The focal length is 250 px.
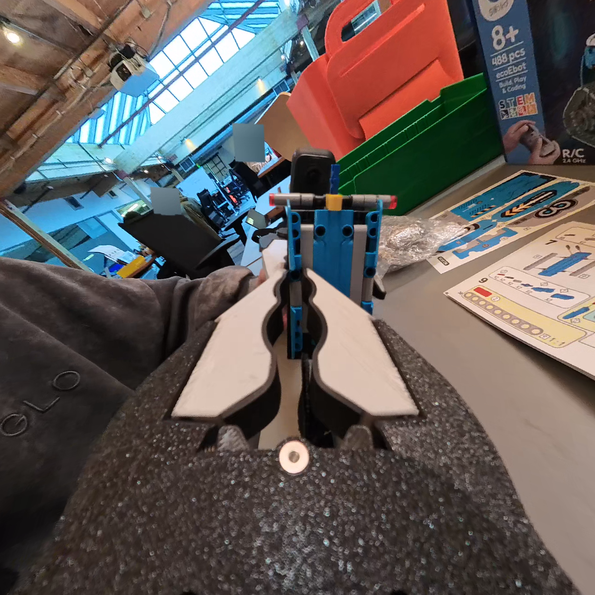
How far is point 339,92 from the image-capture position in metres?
0.49

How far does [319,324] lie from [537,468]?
0.15m

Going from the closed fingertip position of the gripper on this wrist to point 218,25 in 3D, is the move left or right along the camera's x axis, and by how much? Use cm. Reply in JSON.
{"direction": "left", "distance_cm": 151.0}

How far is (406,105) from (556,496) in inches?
25.47

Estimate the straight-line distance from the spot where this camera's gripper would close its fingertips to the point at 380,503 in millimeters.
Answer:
120

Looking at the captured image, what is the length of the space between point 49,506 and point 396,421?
331 mm

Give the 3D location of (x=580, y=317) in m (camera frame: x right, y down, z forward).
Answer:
(0.189, 0.013, 0.167)

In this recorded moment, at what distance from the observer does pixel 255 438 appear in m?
0.24

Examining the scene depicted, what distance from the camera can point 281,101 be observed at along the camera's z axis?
874 millimetres

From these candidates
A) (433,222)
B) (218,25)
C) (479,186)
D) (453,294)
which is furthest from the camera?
(218,25)

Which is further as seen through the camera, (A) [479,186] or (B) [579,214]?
(A) [479,186]

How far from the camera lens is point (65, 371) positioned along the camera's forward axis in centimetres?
28.3

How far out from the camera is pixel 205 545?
0.04 meters

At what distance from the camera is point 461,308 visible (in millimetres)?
234

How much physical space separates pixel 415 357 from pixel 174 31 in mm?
5707

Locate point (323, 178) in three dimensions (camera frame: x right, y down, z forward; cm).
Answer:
(2.7, -12.5, 26.3)

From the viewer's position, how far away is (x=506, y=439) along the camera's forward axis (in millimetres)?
151

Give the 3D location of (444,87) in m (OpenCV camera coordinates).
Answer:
(0.291, -0.415, 0.494)

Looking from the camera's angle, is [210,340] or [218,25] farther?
[218,25]

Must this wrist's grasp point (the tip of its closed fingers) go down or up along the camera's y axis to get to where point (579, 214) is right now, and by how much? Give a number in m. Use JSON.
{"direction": "up", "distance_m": 0.064}

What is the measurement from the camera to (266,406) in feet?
0.23

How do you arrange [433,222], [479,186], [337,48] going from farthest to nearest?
[337,48] → [479,186] → [433,222]

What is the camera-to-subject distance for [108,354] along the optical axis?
347mm

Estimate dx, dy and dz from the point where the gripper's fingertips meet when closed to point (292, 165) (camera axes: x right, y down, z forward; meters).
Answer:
(-0.004, -0.122, 0.106)

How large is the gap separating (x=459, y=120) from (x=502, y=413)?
0.39 metres

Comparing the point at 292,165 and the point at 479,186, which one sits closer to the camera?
the point at 292,165

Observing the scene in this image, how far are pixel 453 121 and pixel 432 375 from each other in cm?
43.0
